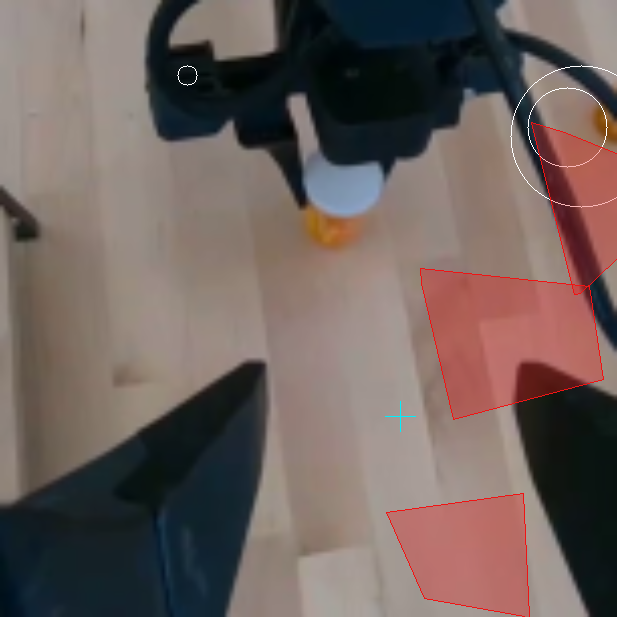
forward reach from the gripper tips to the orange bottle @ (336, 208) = 223 mm
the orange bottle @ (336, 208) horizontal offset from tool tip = 13 mm to the left
